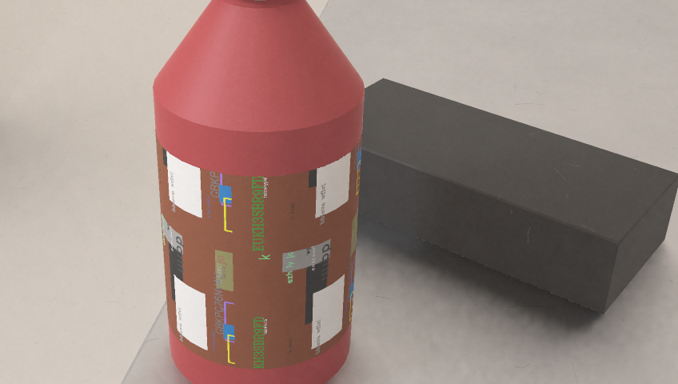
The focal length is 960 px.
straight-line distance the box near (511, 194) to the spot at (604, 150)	64 millimeters.
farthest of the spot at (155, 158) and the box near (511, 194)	The spot at (155, 158).
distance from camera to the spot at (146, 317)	1538 millimeters.
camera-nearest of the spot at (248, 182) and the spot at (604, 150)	The spot at (248, 182).
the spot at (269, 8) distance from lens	289 millimeters.
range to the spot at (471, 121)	459 millimeters.
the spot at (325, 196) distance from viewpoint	307 millimeters.
